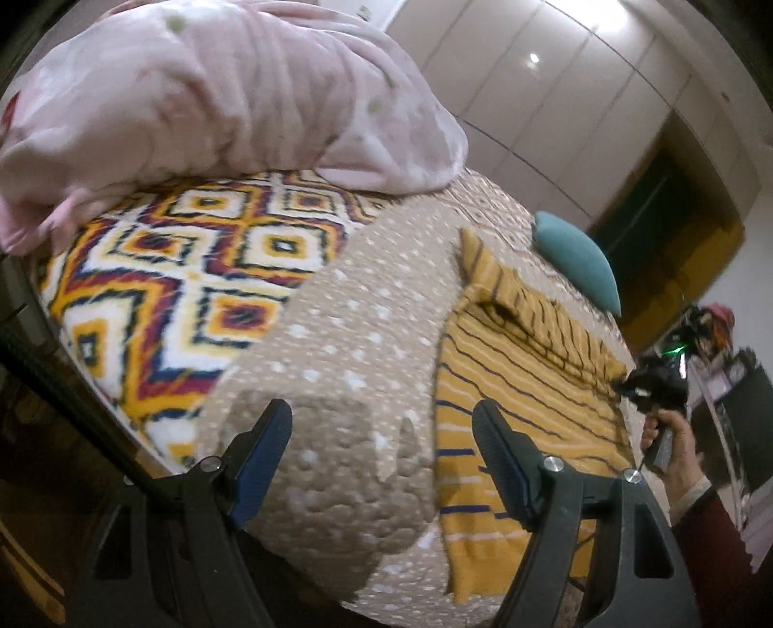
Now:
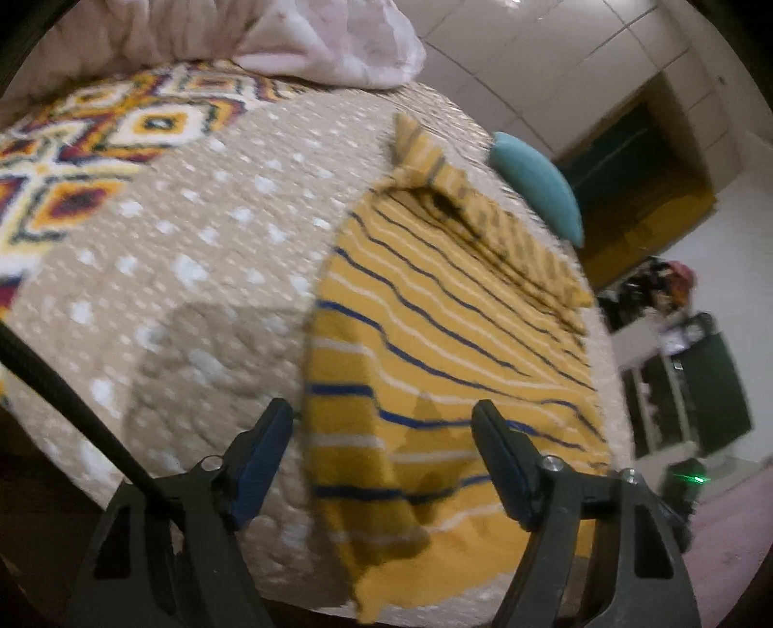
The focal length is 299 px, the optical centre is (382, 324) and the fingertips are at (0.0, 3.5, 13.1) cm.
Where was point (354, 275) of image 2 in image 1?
[453, 381]
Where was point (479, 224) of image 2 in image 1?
[531, 325]
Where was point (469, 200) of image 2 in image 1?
[523, 305]
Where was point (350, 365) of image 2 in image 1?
[458, 438]
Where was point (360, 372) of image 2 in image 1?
[465, 441]
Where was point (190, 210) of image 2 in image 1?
[341, 335]
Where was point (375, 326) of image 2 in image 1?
[469, 414]
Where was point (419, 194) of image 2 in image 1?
[485, 306]
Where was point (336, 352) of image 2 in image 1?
[449, 431]
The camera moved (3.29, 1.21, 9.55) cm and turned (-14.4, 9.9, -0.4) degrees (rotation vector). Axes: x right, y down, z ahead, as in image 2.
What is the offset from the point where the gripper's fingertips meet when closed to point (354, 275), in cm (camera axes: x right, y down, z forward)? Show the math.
In image 1: (453, 381)
Lens distortion: too large to triangulate
Depth by eye ≈ 16.6 cm
Right of the camera = (x - centre x) · depth / focal length = (354 - 382) · 16.6 / 299 = -1.6 cm
Down from the camera = (y - centre y) · depth / focal length = (275 - 324) · 16.6 / 299 = -2.7 cm
Offset = (right, down, depth) - fingertips = (-1.6, -2.7, 16.6) - (0.0, 3.5, 13.1) = (-1.6, -6.2, 3.5) cm
Is that point where the fingertips would close? no
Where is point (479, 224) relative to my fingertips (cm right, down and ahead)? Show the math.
In image 1: (531, 325)
Lens distortion: too large to triangulate
Depth by eye ≈ 30.6 cm
Right of the camera ≈ 10.7 cm
Down from the camera ≈ -11.0 cm
Offset = (right, down, depth) - fingertips = (10.7, -11.0, 30.6) - (0.0, 3.5, 13.1) = (10.7, -14.5, 17.5) cm
Is that point where the fingertips would close? no
